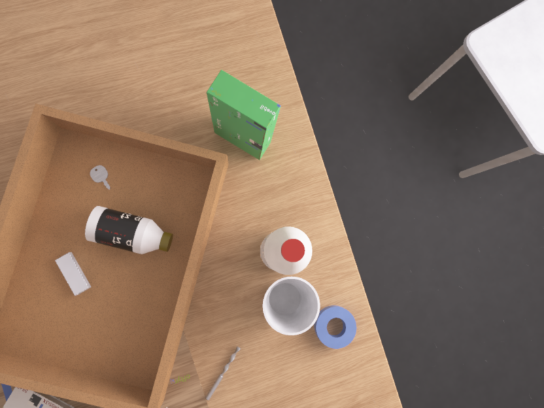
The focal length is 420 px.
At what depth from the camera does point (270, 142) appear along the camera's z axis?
73.9 cm

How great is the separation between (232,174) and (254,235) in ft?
0.369

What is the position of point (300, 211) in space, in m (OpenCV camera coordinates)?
(0.049, 0.014, 0.729)

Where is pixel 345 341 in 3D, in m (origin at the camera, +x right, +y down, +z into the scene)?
(0.120, 0.225, 0.691)

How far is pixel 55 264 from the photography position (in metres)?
0.684

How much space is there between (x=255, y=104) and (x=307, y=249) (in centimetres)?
20.6

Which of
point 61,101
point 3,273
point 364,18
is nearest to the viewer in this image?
point 3,273

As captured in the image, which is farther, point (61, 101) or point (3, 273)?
point (61, 101)

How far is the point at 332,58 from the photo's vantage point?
5.698 feet

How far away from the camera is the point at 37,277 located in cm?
68.0

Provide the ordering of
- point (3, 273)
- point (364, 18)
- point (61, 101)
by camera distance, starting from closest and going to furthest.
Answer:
point (3, 273) → point (61, 101) → point (364, 18)

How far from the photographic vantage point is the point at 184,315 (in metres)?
0.649

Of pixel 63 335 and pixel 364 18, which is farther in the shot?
pixel 364 18

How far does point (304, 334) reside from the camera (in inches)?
27.78

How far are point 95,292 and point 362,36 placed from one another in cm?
151.9

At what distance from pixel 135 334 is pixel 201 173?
0.929 ft

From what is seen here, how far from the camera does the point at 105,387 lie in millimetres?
636

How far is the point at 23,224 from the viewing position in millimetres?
670

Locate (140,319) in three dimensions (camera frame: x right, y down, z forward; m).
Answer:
(-0.214, 0.187, 0.684)

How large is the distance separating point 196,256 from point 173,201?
0.412ft

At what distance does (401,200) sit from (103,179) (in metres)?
1.270

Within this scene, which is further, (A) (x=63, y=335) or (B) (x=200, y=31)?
(B) (x=200, y=31)

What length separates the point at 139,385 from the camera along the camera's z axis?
673 millimetres
